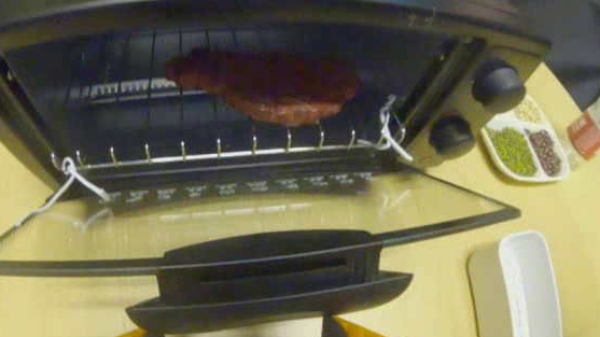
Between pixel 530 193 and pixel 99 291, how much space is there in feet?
1.39

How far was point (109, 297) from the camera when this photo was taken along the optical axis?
19.4 cm

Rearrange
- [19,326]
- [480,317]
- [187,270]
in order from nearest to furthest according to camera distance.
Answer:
[187,270]
[19,326]
[480,317]

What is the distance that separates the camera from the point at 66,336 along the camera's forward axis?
16.9cm

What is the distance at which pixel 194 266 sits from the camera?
0.11m

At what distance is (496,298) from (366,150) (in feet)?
0.56

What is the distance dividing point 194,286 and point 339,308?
0.06 m

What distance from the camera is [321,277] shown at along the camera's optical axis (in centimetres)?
12.1

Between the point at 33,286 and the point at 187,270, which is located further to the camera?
the point at 33,286

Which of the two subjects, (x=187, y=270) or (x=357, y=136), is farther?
(x=357, y=136)

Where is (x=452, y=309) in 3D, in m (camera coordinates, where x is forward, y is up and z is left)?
(0.238, -0.125, -0.129)

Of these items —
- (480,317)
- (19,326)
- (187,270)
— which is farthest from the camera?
(480,317)

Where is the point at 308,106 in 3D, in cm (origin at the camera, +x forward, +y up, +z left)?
(21.5, 4.5, -0.6)

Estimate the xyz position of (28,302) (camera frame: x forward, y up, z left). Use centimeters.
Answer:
(17.5, -11.3, 19.3)

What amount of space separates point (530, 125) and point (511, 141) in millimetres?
57

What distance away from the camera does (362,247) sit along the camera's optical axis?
123 mm

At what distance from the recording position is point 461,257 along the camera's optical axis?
26.6 centimetres

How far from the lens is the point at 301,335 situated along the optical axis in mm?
209

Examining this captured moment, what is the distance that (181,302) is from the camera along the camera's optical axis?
110mm

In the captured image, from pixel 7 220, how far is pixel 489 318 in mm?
406

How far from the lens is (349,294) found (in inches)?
4.77

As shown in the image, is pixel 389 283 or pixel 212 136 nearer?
pixel 389 283

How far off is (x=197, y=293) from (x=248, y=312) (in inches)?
0.79
